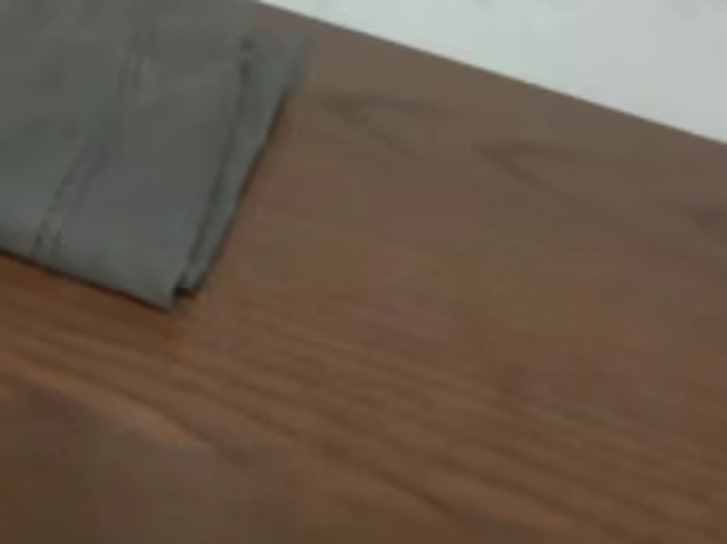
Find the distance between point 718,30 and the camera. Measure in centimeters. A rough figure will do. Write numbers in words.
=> Fifty-eight centimetres.
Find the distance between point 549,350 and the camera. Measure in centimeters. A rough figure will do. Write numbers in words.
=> Forty-one centimetres.
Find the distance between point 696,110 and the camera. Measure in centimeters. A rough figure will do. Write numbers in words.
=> Sixty-one centimetres.
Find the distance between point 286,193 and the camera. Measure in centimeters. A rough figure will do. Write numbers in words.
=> Forty-five centimetres.
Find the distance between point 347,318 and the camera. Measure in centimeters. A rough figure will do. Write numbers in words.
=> Thirty-nine centimetres.
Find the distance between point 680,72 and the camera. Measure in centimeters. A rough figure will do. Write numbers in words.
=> Fifty-nine centimetres.
